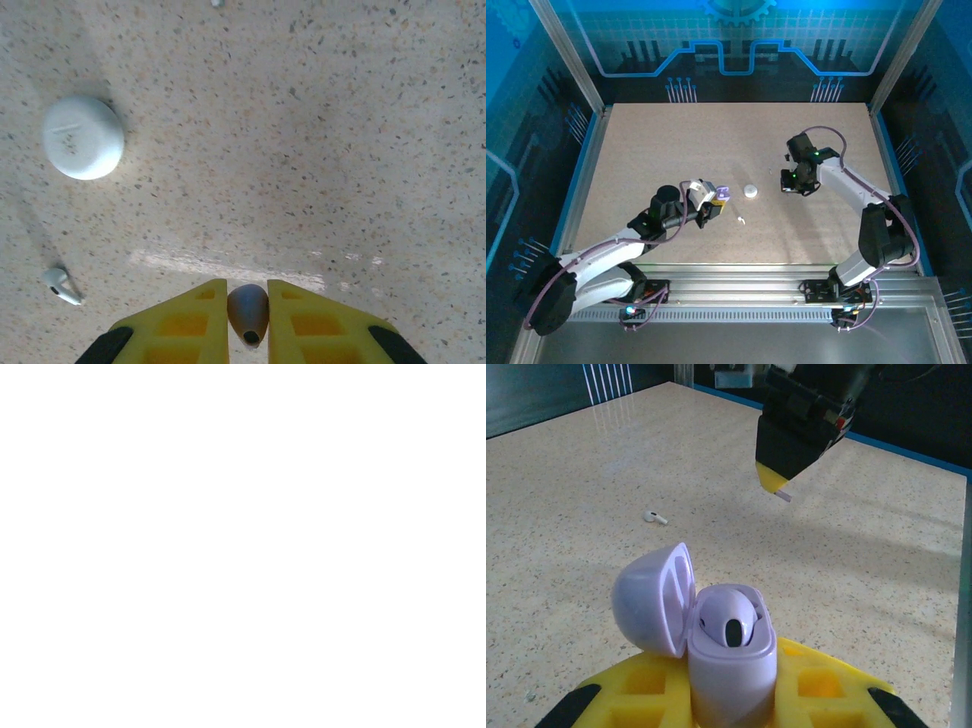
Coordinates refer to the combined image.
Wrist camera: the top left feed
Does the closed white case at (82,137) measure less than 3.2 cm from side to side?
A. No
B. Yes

A.

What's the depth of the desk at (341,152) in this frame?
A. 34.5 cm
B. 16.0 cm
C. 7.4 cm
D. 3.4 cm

B.

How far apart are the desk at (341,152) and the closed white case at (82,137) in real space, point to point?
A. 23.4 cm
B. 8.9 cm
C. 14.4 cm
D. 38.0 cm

C.

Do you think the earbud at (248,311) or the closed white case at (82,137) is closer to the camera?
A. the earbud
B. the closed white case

A.

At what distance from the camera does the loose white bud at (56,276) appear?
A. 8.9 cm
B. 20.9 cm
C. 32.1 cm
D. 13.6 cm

B.

